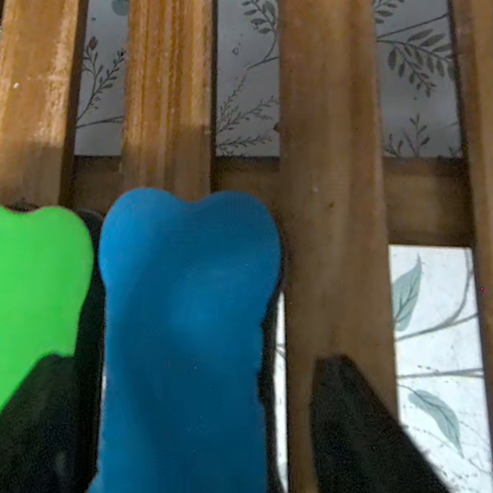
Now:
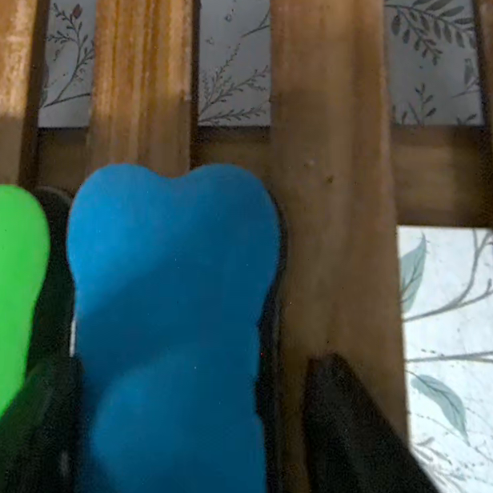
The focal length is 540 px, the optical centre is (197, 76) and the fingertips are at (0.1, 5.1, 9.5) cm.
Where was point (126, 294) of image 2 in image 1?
[150, 301]
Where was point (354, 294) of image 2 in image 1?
[352, 304]
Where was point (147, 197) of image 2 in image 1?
[169, 217]
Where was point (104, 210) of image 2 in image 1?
[131, 228]
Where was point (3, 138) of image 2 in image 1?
[45, 165]
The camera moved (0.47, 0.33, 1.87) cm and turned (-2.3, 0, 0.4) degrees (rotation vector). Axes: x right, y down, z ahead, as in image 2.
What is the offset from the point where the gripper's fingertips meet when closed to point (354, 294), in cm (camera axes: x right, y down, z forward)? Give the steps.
In image 1: (352, 304)
Lens distortion: small, but non-square pixels can throw off triangulation
Depth ≈ 10.0 cm
Right of the camera ≈ 2.9 cm
Down from the camera ≈ 3.8 cm
From the fingertips = (right, down, depth) - fingertips = (2.9, 3.8, 10.0) - (0.1, 5.1, 9.5) = (2.8, -1.3, 0.5) cm
Would closing now pinch that exact spot? maybe
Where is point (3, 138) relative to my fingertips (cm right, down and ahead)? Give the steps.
In image 1: (45, 165)
Lens distortion: small
With the camera's turn undone = (45, 165) rotated by (2.3, 0, -0.4) degrees = (46, 144)
Parallax in x = 46 - 3 = 43 px
Pixels from centre = 46 - 197 = -151 px
Depth = (focal length × move right - pixels from centre × move ahead) / parallax = (540 × 0.47 - (-151) × 1.87) / 43 = (253.8 - (-282.37)) / 43 = 536.17 / 43 = 12.5 cm
Right of the camera = (x - centre x) × depth / focal length = (3 - 197) × 12.5 / 540 = -4.5 cm
Down from the camera = (y - centre y) × depth / focal length = (138 - 76) × 12.5 / 540 = 1.4 cm
From the fingertips = (right, down, depth) - fingertips = (-4.5, 1.4, 12.5) - (0.1, 5.1, 9.5) = (-4.6, -3.7, 3.0) cm
Would closing now pinch that exact spot? no
